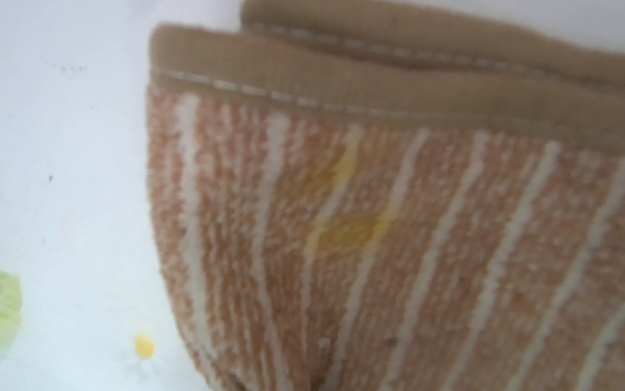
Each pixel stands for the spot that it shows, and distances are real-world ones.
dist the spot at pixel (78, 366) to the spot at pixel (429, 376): 11.8 cm.
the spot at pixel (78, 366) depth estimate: 11.5 cm.
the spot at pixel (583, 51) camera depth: 8.0 cm.
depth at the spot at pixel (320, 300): 8.4 cm.
